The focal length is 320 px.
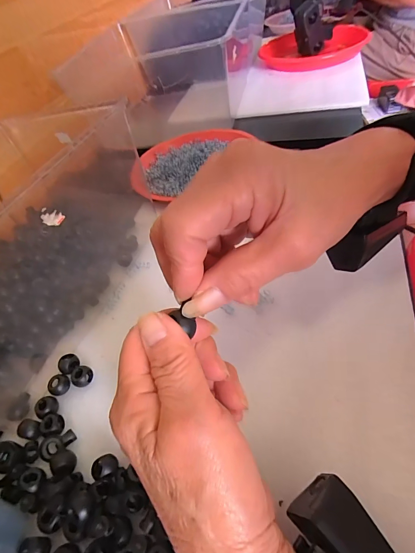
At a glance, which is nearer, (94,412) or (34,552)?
(34,552)

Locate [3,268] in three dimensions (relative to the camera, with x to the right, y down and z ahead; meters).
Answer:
(-0.257, -0.010, 0.400)

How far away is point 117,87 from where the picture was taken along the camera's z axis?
0.89 meters

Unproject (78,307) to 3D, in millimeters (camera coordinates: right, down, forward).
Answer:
(-146, 35, 360)

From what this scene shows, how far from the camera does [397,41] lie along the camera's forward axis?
2.00 meters

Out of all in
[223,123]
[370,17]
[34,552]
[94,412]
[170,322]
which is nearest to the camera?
[170,322]

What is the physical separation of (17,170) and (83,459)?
445 mm

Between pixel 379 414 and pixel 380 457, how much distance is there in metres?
0.03

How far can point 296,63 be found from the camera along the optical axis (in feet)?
2.90

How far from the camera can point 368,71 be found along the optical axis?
6.961 feet

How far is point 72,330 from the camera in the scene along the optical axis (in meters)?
0.35

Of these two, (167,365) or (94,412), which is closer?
(167,365)

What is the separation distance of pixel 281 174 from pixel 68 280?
1.002 ft

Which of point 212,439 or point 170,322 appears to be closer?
point 212,439

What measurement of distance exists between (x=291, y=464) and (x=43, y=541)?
184mm

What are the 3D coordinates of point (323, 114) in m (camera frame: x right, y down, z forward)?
(0.255, -0.356, 0.697)

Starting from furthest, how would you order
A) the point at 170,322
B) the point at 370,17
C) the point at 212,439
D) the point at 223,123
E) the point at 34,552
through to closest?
the point at 370,17 → the point at 223,123 → the point at 34,552 → the point at 170,322 → the point at 212,439

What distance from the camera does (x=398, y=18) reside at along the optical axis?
1958 millimetres

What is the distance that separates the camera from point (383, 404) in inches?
9.68

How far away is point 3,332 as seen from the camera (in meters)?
0.36

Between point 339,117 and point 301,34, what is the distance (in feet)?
1.31

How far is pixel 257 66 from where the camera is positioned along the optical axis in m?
1.00

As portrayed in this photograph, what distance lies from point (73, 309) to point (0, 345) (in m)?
0.09
